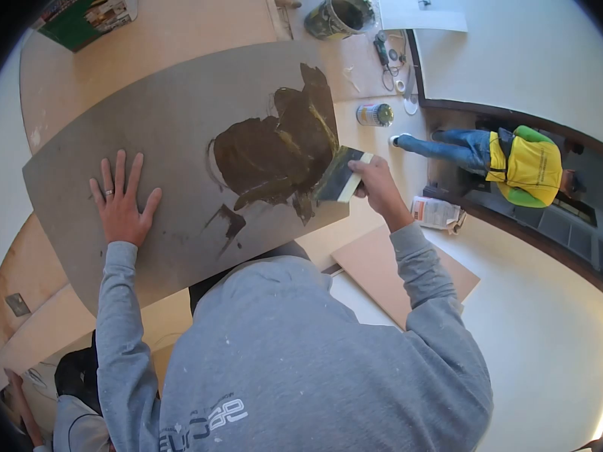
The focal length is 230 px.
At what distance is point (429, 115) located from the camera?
166.5cm

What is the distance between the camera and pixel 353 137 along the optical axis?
1.48 metres

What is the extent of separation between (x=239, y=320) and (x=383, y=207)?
308 mm

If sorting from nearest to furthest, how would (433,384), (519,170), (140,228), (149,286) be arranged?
(433,384), (140,228), (149,286), (519,170)

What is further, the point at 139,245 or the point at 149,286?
the point at 149,286

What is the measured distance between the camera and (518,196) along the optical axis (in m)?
0.97

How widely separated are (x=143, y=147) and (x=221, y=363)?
0.39 meters

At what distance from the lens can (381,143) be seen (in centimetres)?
164.3

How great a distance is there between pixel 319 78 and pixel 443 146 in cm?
144.3

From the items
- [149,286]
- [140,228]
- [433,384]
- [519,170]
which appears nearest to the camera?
[433,384]

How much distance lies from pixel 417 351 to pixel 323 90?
0.50 metres

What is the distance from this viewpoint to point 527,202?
94.6cm

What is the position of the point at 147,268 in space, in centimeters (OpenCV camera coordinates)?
(-33.1, 8.5, 40.7)

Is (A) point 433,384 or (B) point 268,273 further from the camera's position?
(B) point 268,273

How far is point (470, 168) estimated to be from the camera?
1213 millimetres

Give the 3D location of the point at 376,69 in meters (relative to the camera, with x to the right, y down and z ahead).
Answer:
(0.529, -1.151, 1.335)

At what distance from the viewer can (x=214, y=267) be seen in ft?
1.59

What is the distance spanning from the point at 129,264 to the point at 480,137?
1.84 meters

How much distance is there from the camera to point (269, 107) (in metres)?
0.41

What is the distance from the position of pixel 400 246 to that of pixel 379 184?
0.386ft

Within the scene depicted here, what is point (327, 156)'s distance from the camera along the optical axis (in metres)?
0.50

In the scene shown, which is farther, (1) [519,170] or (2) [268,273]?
(1) [519,170]

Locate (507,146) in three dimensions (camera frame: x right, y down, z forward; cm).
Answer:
(128.4, -52.7, 94.8)
